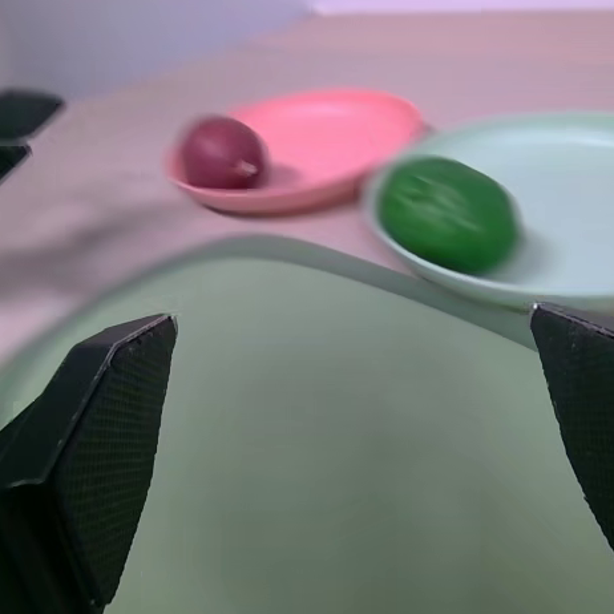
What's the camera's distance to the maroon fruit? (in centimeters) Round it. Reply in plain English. Judging by eye, the maroon fruit is 35 centimeters from the camera.
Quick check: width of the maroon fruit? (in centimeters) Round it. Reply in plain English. The true width of the maroon fruit is 6 centimeters.
